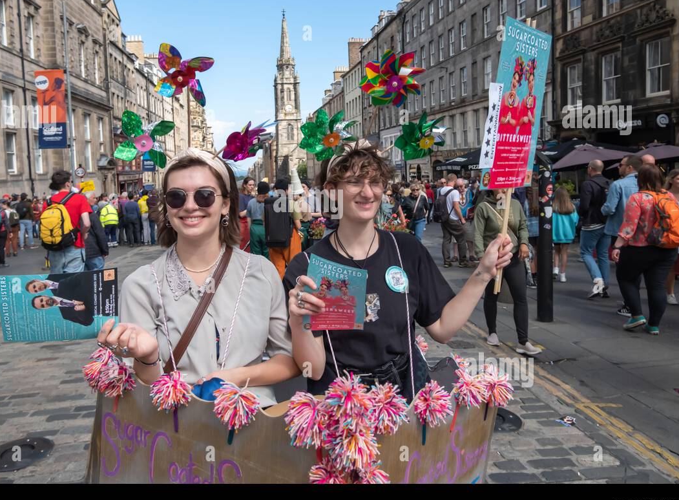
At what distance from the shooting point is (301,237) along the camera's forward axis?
9.85m

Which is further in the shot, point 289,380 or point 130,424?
point 289,380

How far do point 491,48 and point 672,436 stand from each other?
103ft

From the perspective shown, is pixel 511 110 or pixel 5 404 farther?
pixel 5 404

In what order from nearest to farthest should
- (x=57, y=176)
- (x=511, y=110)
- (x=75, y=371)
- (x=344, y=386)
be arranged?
(x=344, y=386) → (x=511, y=110) → (x=75, y=371) → (x=57, y=176)

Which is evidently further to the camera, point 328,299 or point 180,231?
point 180,231

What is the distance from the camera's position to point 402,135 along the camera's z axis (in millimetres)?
5115

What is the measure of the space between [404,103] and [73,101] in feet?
105

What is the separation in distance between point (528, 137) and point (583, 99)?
74.5 feet

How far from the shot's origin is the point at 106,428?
2.12 m

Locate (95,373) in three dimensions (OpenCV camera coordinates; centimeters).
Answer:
(-90, 45, 207)

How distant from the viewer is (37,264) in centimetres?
1533

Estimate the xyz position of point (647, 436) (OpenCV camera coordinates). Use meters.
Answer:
(2.26, 1.37, 4.39)

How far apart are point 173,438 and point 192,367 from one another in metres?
0.28

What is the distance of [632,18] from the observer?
20336 millimetres

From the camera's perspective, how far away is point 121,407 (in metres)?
2.07

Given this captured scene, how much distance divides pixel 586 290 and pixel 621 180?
7.09 feet

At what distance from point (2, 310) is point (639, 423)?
21.9 feet

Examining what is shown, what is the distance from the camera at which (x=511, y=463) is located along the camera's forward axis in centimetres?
399

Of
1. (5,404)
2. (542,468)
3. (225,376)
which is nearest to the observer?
(225,376)

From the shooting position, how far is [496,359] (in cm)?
641

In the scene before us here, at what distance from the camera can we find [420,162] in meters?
42.7

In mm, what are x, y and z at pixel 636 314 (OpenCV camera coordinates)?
(3590, 777, 7186)
